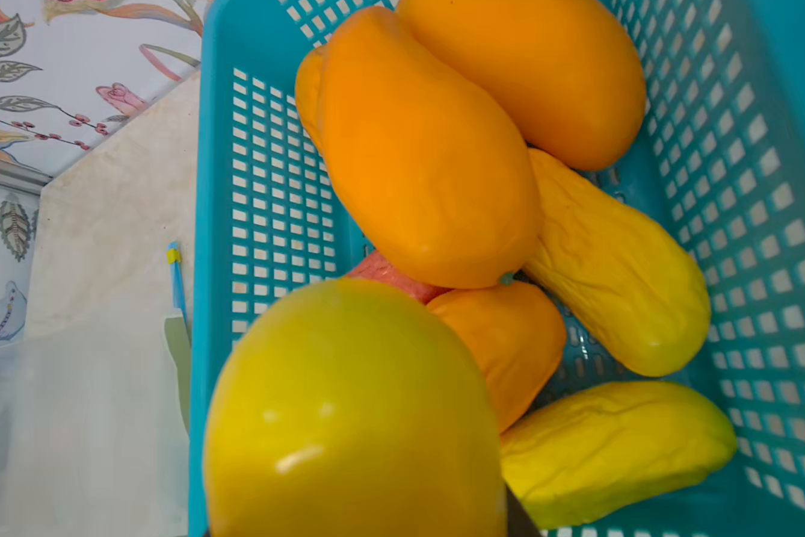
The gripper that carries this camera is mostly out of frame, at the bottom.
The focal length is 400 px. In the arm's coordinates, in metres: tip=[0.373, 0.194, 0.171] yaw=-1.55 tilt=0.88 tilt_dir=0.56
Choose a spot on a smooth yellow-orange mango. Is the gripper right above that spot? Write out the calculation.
Smooth yellow-orange mango: at (352, 459)
Going straight down, the gripper lands at: (513, 449)
Gap right in the picture ≈ 0.017 m, ignoring height (the point only appears left of the landing spot because of the viewpoint)
Gap up in the picture ≈ 0.015 m, ignoring height (the point only appears below the landing spot because of the viewpoint)
Picture right, in the arm's axes = (cos(yaw), sin(yaw)) = (cos(-1.55), sin(-1.55)) = (0.021, -1.000)
Picture up, in the arm's axes = (-sin(yaw), cos(yaw)) = (1.000, 0.021)
Move = gap right × picture right + gap up × picture up = 0.017 × (0.021, -1.000) + 0.015 × (1.000, 0.021) = (0.015, -0.017) m
New position = tip + move = (0.373, 0.194) + (0.015, -0.017) = (0.388, 0.177) m
Length of the move = √(0.015² + (-0.017)²) = 0.023 m
Lined up (within 0.02 m)? 0.023 ≥ 0.02, so no
